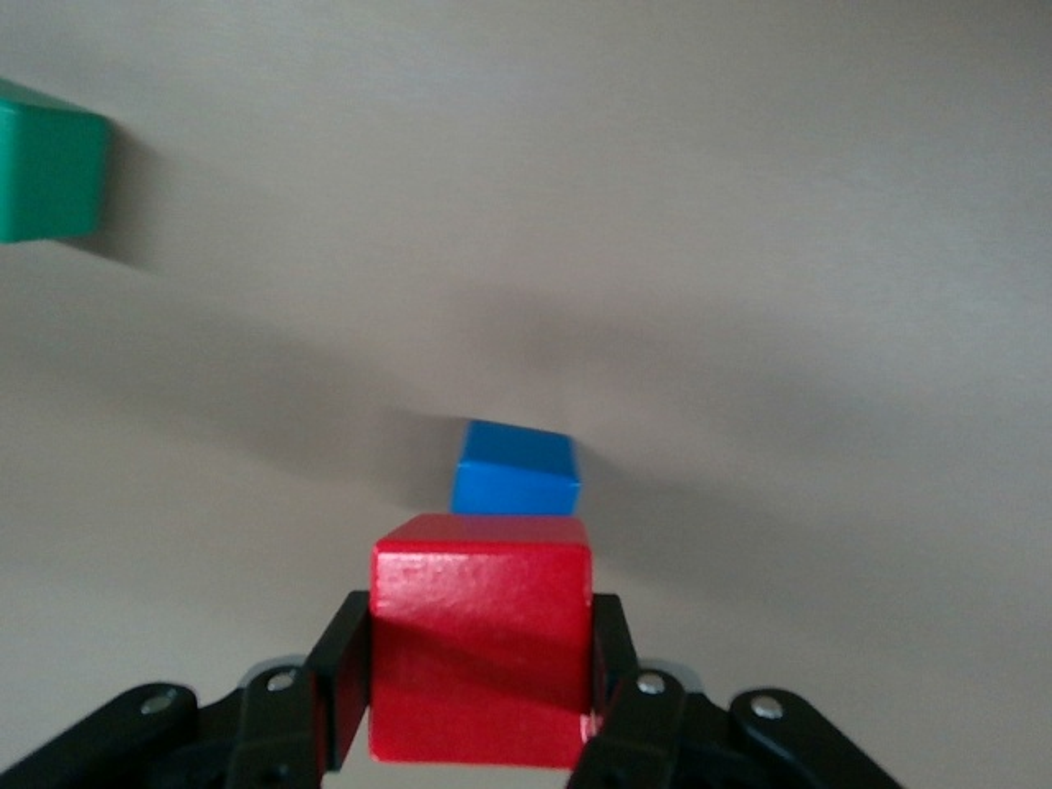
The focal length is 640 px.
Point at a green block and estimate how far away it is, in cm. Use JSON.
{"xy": [53, 140], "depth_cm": 23.1}
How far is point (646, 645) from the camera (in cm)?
33.9
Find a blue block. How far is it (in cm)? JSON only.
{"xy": [513, 469], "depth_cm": 25.6}
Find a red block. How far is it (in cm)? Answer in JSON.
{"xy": [480, 599], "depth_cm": 14.3}
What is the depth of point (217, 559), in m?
0.32
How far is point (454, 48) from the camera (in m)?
0.25
